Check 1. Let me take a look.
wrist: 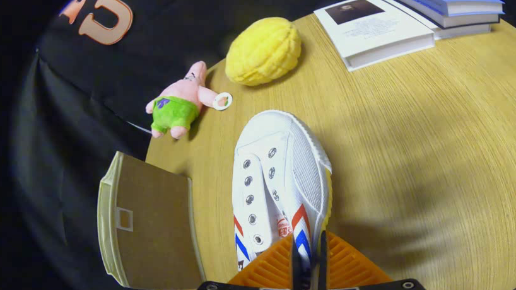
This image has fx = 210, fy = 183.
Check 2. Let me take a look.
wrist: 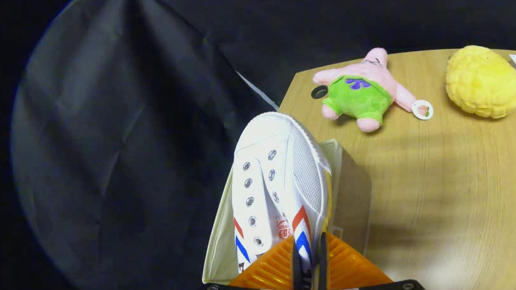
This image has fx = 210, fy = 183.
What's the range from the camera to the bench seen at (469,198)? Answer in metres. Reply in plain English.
Estimated at 0.177 metres.

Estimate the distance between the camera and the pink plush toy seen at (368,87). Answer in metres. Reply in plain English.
0.331 metres or so.

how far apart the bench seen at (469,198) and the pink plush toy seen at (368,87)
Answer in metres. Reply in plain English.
Just about 0.290 metres.

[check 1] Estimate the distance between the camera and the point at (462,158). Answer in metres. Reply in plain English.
Its depth is about 0.141 metres.

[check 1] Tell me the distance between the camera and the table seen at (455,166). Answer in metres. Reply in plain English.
Approximately 0.144 metres.

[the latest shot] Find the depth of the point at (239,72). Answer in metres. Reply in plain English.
It's 0.956 metres away.

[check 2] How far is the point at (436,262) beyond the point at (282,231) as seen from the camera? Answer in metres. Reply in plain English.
Around 0.023 metres deeper.

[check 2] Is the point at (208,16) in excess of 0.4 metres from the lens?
Yes.

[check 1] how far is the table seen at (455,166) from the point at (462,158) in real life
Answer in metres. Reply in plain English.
approx 0.016 metres

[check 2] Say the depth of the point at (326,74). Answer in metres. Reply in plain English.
0.416 metres from the camera.

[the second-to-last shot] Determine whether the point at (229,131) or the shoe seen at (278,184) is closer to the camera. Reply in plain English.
That's the shoe seen at (278,184).

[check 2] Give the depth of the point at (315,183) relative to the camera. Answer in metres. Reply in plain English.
Somewhere near 0.141 metres.

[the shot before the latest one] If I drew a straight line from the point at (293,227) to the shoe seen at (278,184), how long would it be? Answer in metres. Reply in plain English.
About 0.037 metres apart.

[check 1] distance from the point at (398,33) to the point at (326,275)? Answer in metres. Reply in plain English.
Just about 0.363 metres.

